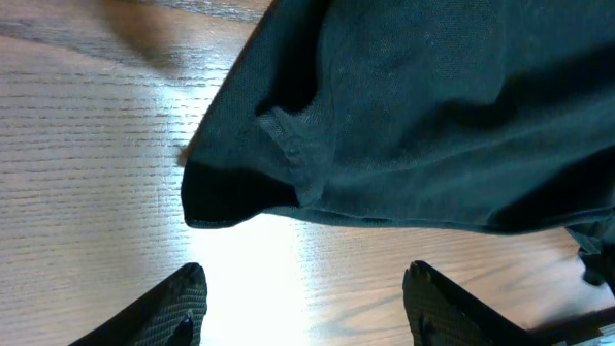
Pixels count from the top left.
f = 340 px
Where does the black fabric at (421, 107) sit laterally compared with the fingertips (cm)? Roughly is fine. 5 to the right
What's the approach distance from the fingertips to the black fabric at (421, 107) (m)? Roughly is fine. 0.08
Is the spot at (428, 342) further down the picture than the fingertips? yes
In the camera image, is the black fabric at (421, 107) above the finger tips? yes
